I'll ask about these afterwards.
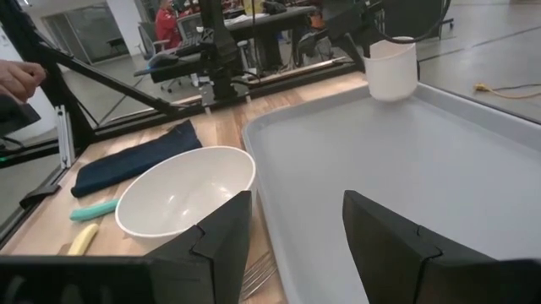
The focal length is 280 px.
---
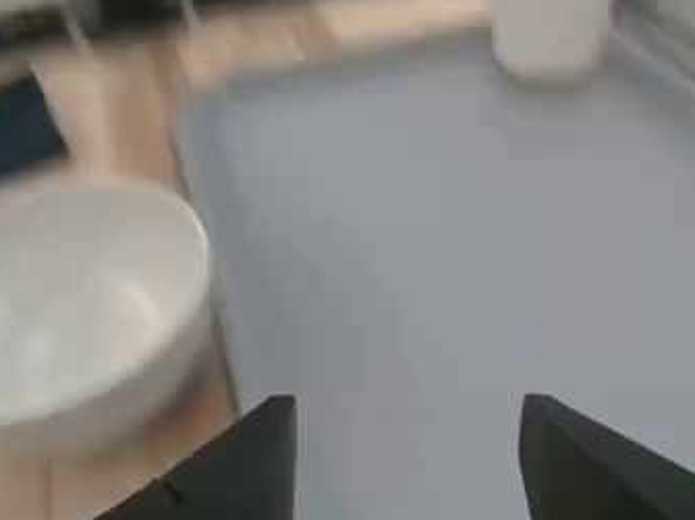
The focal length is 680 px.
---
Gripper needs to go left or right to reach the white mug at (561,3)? Right.
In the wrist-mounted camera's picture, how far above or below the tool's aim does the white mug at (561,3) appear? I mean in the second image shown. Up: 8.8 centimetres.
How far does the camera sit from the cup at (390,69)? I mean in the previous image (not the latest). 46.4 centimetres.
